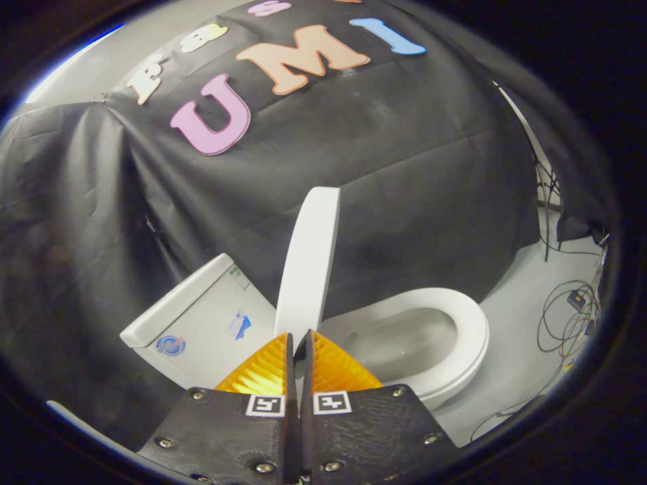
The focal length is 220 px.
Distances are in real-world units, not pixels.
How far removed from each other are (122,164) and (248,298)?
0.860 m

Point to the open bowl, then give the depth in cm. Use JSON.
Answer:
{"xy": [401, 344], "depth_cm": 44.1}

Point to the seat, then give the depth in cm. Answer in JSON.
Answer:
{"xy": [465, 337], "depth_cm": 31.0}

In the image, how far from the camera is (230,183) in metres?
0.721

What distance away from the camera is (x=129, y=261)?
0.531 metres

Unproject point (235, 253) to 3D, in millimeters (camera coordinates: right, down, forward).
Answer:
(-344, 49, 819)

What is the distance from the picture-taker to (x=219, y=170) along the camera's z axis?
0.709 meters

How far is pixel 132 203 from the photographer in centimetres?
61.6

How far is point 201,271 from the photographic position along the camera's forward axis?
1.357 ft

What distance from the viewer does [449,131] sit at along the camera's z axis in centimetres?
52.3

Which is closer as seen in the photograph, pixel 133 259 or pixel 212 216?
pixel 133 259

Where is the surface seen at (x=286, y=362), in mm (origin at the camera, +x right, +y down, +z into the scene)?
(-18, 72, 98)

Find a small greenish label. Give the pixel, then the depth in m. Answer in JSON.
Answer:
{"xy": [238, 276], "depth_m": 0.495}

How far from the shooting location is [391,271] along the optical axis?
2.467 ft

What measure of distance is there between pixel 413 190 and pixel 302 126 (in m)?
0.408

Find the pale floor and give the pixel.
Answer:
[509, 377]

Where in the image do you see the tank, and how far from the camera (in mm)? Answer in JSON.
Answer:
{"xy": [199, 316], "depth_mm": 338}

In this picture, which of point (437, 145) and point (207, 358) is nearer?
point (207, 358)

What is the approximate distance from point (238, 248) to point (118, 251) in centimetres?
46.7

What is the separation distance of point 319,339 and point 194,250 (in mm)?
803

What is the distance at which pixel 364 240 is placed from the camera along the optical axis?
72.2 cm

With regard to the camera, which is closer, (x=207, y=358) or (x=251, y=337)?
(x=207, y=358)

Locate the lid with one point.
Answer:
(308, 259)
